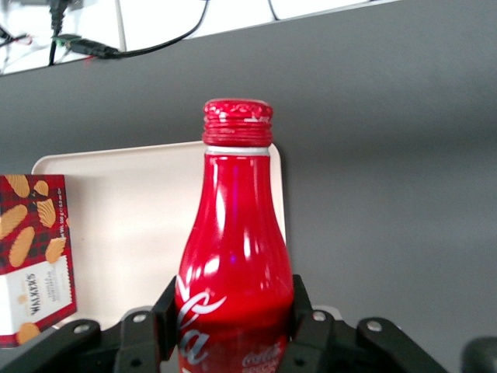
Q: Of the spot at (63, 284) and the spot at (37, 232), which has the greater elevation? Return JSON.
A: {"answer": "spot at (37, 232)"}
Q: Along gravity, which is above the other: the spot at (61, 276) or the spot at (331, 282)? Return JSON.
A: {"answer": "spot at (61, 276)"}
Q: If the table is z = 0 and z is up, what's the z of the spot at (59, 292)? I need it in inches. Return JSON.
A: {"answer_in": 1.7}
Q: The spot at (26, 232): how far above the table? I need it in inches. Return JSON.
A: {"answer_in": 3.3}
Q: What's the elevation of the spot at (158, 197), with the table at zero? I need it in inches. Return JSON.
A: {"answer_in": 0.0}
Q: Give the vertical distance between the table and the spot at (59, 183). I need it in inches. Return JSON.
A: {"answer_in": 0.9}
